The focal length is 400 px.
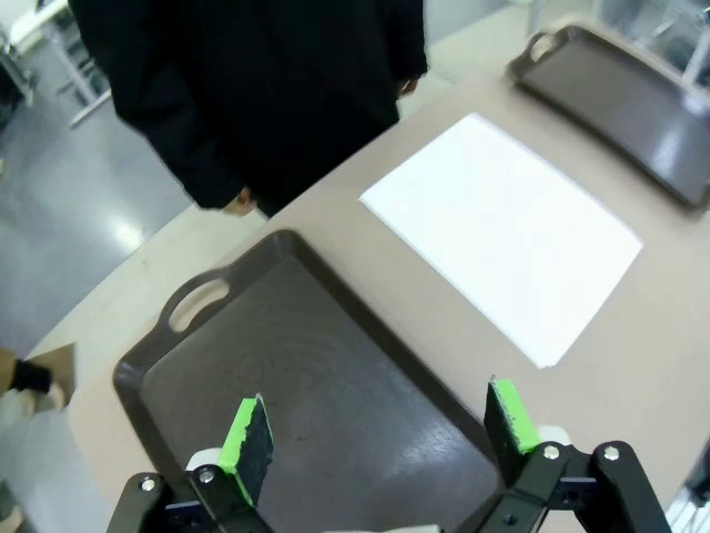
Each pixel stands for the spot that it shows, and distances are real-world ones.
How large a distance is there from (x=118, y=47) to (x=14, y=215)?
8.660 feet

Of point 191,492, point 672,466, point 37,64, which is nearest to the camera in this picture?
point 191,492

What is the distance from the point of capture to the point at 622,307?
39.1 centimetres

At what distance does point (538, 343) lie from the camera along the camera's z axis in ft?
1.28

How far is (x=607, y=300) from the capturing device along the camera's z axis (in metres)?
0.40

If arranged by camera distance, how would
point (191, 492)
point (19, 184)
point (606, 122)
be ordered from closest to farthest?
point (191, 492)
point (606, 122)
point (19, 184)

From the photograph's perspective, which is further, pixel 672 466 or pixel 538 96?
pixel 538 96

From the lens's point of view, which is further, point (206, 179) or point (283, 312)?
point (206, 179)

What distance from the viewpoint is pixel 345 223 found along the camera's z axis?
48.8 centimetres

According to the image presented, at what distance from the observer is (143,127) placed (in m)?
0.43

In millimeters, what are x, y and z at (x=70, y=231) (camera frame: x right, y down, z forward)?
(-1558, -213, 1823)

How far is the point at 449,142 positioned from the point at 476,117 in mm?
70

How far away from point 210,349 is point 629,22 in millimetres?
2876

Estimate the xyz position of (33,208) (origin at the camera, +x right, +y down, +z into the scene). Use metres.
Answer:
(-2.075, -0.402, 1.998)

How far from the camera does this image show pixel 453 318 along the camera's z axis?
0.42m

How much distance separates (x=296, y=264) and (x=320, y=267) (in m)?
0.04

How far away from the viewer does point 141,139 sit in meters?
2.07

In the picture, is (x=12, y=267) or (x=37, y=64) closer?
(x=12, y=267)

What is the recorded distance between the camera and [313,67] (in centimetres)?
47.4

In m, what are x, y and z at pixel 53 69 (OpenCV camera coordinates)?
(-2.869, -1.924, 2.716)

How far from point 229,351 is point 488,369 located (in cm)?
28.1

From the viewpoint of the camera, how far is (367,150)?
0.54 meters

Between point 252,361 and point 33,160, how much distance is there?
3.08 metres
